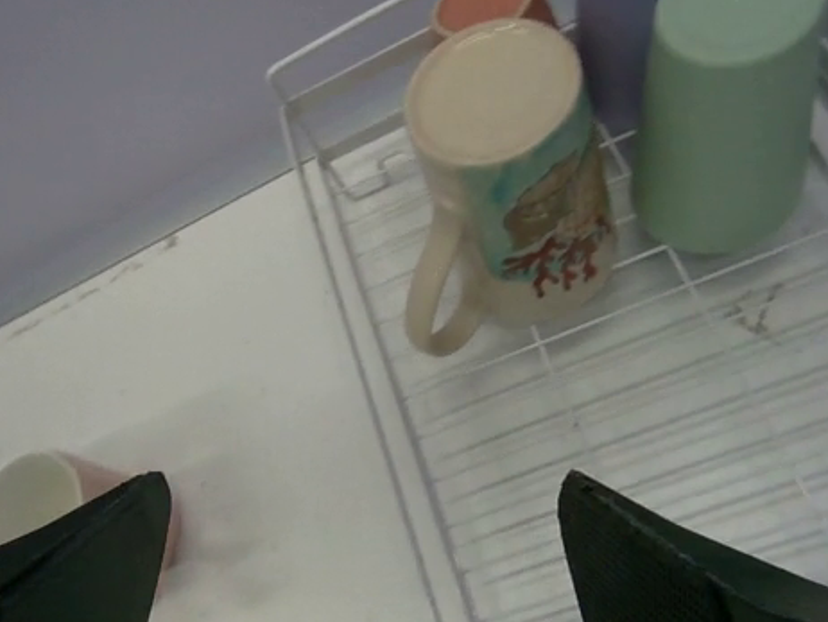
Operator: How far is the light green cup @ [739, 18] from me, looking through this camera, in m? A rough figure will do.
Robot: 0.27
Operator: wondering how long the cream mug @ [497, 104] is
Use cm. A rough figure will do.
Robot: 16
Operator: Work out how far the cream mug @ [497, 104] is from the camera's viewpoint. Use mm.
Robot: 285
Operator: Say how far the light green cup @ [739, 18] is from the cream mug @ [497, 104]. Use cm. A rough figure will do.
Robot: 10
